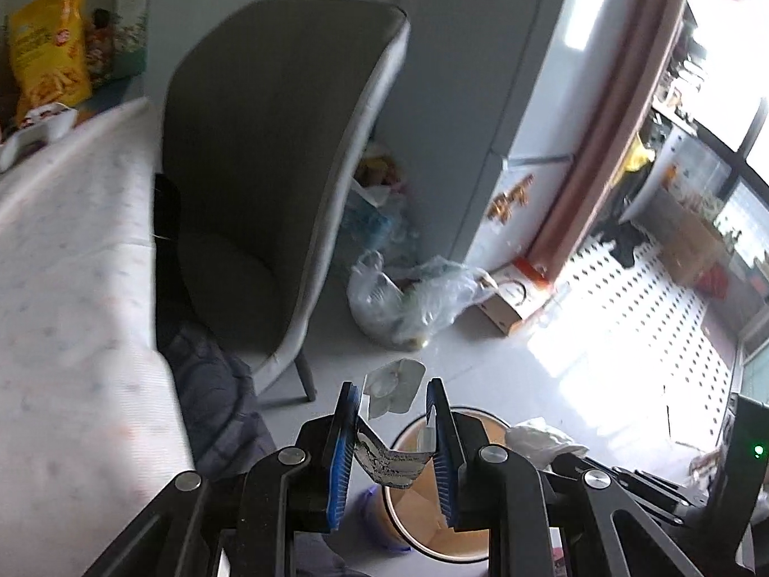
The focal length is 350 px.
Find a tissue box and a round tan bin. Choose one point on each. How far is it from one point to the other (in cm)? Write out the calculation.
Tissue box: pixel (525, 292), depth ≈ 115.0 cm
Round tan bin: pixel (432, 539), depth ≈ 55.0 cm
Offset in the image plane ≈ 63.0 cm
Depth offset = 115.0 - 55.0 = 60.0 cm
Total distance = √(offset in the image plane² + depth offset²) = √(63.0² + 60.0²) = 87.0 cm
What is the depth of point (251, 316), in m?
0.500
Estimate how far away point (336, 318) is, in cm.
105.6
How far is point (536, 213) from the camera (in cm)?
107.9
